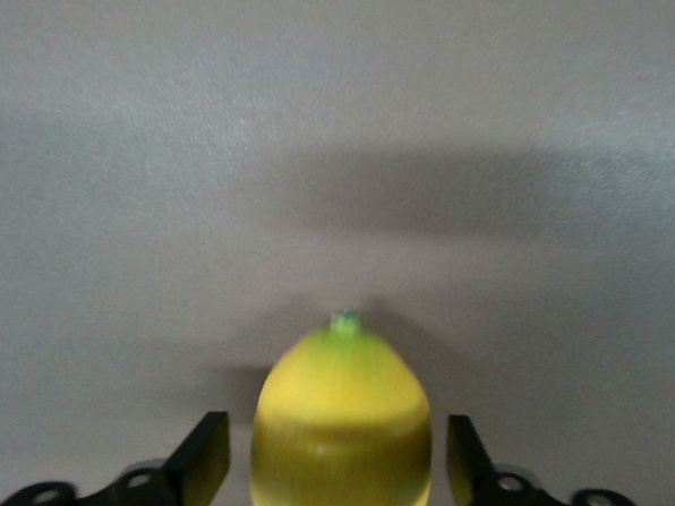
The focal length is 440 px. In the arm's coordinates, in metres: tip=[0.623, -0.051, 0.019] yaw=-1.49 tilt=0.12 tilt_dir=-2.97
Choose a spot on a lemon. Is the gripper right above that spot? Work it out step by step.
Lemon: at (341, 435)
Spot straight below the gripper: (338, 442)
Gap right in the image ≈ 0.003 m
Gap up in the image ≈ 0.023 m
Image right, in the arm's axes = (cos(yaw), sin(yaw)) = (cos(-1.49), sin(-1.49)) = (0.081, -0.997)
Image up, in the arm's axes = (-sin(yaw), cos(yaw)) = (0.997, 0.081)
Move = gap right × image right + gap up × image up = 0.003 × (0.081, -0.997) + 0.023 × (0.997, 0.081) = (0.023, -0.001) m
Target = tip + move = (0.623, -0.051) + (0.023, -0.001) = (0.646, -0.052) m
Distance to move = √(0.023² + (-0.001)²) = 0.023 m
Lined up (within 0.02 m)? 0.023 ≥ 0.02, so no
